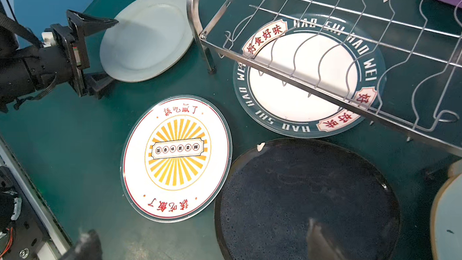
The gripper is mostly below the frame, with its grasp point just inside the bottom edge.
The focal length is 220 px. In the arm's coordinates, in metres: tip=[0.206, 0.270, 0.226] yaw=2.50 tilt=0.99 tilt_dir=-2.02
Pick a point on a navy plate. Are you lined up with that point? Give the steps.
Navy plate: at (291, 212)
Where the gripper would land if lowered vertically: (246, 240)
Offset right in the image ≈ 0.057 m
Offset up in the image ≈ 0.027 m
Image right, in the arm's axes = (cos(yaw), sin(yaw)) = (cos(2.50), sin(2.50)) = (-0.801, 0.598)
Image up, in the arm's axes = (-sin(yaw), cos(yaw)) = (-0.598, -0.801)
Move = offset right × image right + offset up × image up = 0.057 × (-0.801, 0.598) + 0.027 × (-0.598, -0.801) = (-0.062, 0.012) m
New position = tip + move = (0.206, 0.270) + (-0.062, 0.012) = (0.144, 0.282) m
Length of the move = √((-0.062)² + 0.012²) = 0.063 m
Lined up (within 0.02 m)? 0.063 ≥ 0.02, so no
